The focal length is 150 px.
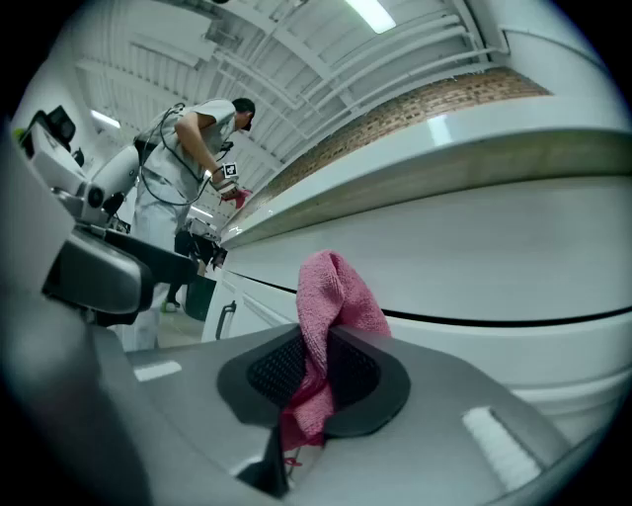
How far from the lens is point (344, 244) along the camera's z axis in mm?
152

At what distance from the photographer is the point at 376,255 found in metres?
0.121

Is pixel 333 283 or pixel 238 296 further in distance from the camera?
pixel 238 296

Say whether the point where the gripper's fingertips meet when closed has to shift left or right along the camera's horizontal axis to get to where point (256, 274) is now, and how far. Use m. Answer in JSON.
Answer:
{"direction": "left", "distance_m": 0.115}

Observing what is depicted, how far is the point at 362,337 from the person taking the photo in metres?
0.079

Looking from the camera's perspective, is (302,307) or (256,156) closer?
(302,307)

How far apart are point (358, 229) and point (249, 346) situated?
131 millimetres

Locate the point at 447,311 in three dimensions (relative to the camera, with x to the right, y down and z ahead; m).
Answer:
(0.080, 0.037, 0.070)

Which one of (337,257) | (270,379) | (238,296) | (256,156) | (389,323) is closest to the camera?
(270,379)

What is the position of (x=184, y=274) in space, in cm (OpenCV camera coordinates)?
(-11.8, 2.1, 10.7)

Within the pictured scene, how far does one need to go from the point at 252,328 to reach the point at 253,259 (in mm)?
158

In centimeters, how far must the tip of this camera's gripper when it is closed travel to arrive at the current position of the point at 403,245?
9.4

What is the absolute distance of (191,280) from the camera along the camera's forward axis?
108mm

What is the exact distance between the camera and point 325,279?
4.22 inches

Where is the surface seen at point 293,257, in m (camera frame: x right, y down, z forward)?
(-0.032, 0.009, 0.211)

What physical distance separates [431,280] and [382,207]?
0.258 ft

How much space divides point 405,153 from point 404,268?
0.274 ft

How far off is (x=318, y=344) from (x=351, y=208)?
0.127 meters

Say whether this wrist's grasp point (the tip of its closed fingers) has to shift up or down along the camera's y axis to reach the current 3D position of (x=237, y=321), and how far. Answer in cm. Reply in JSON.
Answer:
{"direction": "down", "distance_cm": 9.8}

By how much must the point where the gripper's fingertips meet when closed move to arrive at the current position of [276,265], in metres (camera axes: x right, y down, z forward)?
(-0.060, -0.029, 0.134)

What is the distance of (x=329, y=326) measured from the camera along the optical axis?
0.330ft

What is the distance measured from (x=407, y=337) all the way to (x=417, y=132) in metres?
0.147

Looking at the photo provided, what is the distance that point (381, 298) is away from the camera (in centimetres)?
10.4

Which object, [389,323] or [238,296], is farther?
[238,296]

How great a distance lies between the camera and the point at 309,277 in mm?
111

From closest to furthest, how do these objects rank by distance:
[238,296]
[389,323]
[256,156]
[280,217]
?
[389,323], [280,217], [238,296], [256,156]

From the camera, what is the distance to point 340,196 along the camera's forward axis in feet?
0.458
